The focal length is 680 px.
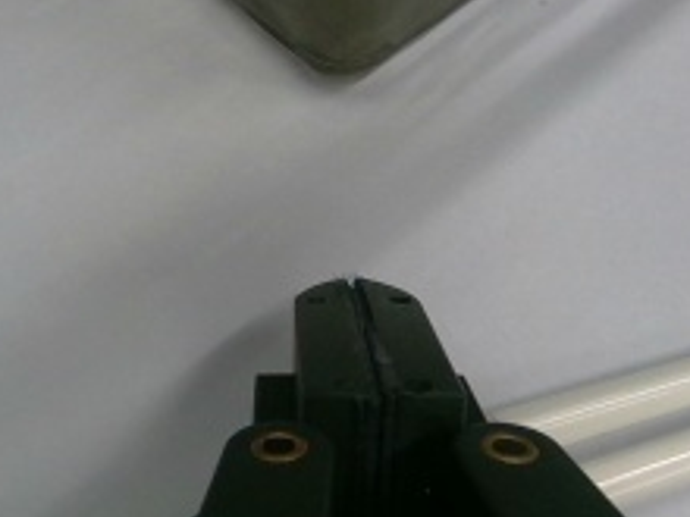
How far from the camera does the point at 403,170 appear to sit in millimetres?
135

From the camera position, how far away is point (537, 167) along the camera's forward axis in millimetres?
136

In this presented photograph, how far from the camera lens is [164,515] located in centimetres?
10.6

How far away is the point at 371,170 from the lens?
135 millimetres

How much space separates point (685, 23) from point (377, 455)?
125 millimetres

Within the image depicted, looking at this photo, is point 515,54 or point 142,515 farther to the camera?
point 515,54

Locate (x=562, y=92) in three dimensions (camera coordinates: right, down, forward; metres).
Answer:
(0.044, -0.034, 0.144)

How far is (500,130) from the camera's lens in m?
0.140

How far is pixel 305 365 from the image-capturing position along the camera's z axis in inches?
3.18

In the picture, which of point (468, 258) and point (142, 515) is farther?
point (468, 258)

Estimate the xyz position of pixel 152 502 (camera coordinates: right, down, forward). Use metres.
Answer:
(-0.032, 0.040, 0.107)

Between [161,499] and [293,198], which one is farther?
[293,198]

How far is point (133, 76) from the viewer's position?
0.468ft

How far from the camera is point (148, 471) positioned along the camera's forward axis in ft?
0.359

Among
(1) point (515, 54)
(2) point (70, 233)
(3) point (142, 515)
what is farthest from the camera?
(1) point (515, 54)

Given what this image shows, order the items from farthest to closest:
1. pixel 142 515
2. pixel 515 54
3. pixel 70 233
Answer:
pixel 515 54 → pixel 70 233 → pixel 142 515

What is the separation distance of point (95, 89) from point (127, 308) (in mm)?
51

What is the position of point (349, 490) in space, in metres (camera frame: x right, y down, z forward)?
(0.000, 0.027, 0.077)

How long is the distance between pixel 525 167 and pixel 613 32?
0.040 m

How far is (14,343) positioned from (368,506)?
75mm

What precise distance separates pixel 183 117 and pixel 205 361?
2.06 inches

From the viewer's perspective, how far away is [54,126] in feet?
0.450
